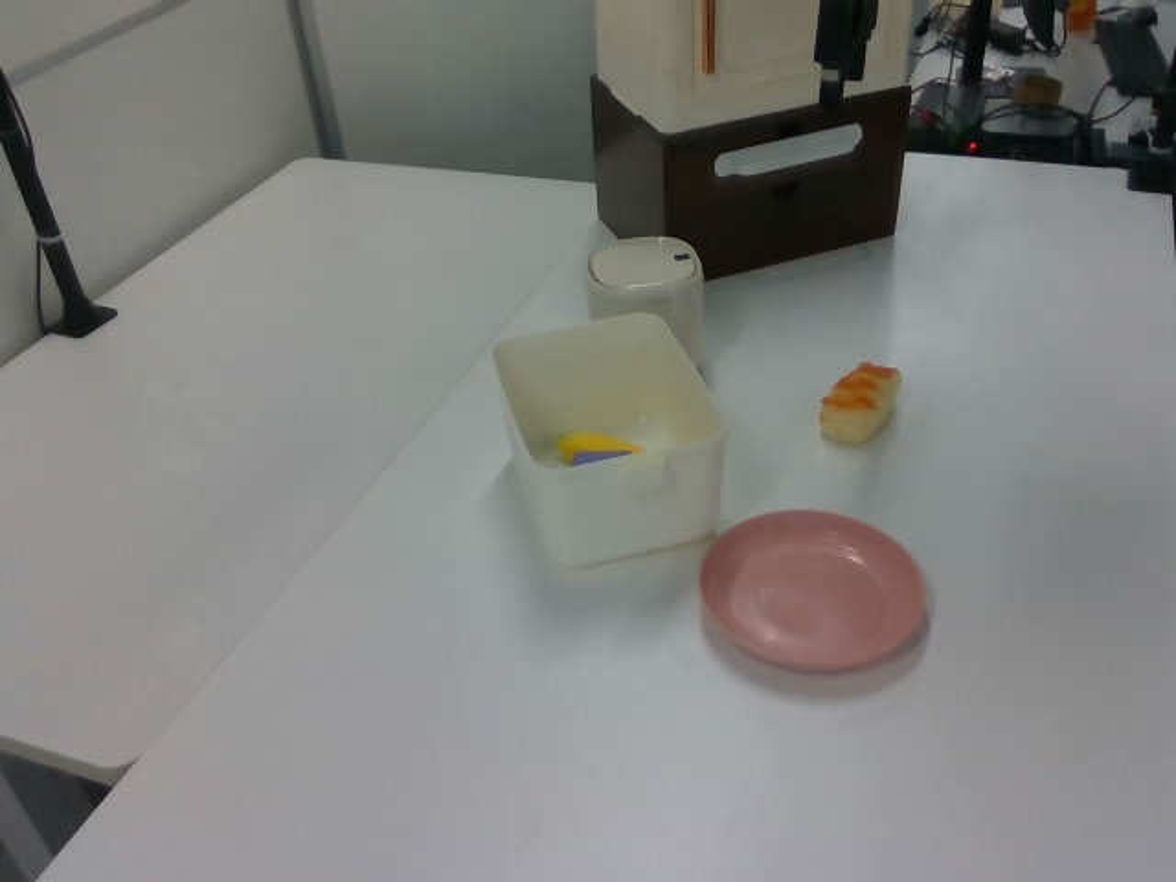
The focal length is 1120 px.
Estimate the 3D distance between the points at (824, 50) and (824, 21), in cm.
3.6
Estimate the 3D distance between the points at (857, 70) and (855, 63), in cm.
0.8
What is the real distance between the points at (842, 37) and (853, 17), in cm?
4.4
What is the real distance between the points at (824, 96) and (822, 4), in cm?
8.6
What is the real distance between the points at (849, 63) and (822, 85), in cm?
10.0
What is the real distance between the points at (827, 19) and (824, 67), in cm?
4.6
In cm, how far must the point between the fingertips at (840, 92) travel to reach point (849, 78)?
4.4
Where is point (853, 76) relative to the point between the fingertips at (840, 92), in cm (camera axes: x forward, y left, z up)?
3.0, -2.0, 2.6
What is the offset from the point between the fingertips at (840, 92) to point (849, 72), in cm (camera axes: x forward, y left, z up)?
3.0, -1.6, 3.0
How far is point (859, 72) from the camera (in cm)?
113.4
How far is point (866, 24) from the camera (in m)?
1.095
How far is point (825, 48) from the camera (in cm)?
104.4
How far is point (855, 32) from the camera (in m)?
1.037
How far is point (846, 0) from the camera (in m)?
1.002
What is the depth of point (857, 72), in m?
1.135
